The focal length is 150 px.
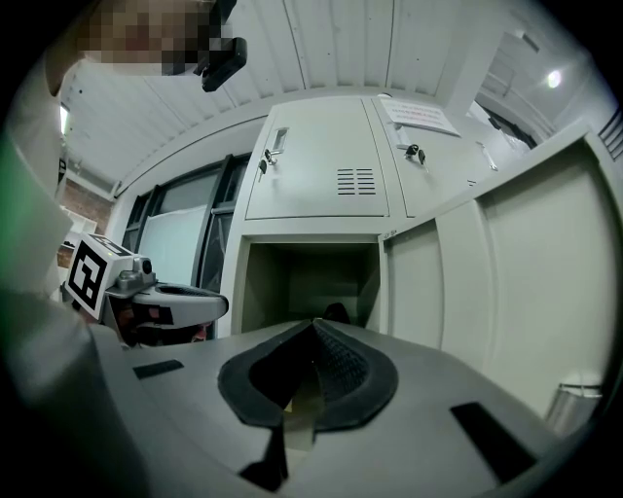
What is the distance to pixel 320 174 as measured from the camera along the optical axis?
10.36 inches

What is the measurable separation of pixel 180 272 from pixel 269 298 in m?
1.412

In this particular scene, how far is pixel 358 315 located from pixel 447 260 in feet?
1.605

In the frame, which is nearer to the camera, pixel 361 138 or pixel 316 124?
pixel 361 138

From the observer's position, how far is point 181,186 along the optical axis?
62.72 inches

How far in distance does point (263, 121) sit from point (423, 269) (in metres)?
1.600

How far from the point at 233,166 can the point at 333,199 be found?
1696 mm

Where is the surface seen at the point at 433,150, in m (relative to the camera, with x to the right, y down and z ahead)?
(0.276, -0.221, 0.239)

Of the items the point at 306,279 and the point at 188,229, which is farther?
the point at 188,229

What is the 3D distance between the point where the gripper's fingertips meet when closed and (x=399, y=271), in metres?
0.152

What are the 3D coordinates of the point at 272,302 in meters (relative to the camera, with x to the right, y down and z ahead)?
(-0.129, 0.176, 0.444)

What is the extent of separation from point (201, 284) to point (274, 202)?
1.218 m

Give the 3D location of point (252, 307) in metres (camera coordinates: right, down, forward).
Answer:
(-0.147, 0.150, 0.330)

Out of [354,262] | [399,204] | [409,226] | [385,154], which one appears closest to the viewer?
[409,226]

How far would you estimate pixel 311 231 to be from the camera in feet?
0.778

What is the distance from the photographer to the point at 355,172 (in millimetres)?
252

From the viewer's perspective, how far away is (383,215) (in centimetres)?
22.4

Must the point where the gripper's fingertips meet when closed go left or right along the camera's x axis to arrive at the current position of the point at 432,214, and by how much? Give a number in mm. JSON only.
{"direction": "right", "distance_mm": 130}

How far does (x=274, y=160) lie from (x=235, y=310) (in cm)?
31.4

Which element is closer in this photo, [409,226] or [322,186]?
[409,226]

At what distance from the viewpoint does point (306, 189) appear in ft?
0.852

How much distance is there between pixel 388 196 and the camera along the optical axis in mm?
230

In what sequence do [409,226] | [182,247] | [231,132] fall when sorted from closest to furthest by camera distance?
[409,226] → [231,132] → [182,247]

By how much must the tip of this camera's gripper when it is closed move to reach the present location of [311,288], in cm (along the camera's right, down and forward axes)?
(0.5, 12.4, 50.4)

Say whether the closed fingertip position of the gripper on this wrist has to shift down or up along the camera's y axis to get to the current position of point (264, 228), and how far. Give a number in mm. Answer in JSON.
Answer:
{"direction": "up", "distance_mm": 87}

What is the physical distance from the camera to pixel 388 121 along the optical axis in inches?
10.94

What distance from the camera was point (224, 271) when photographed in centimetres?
24.4
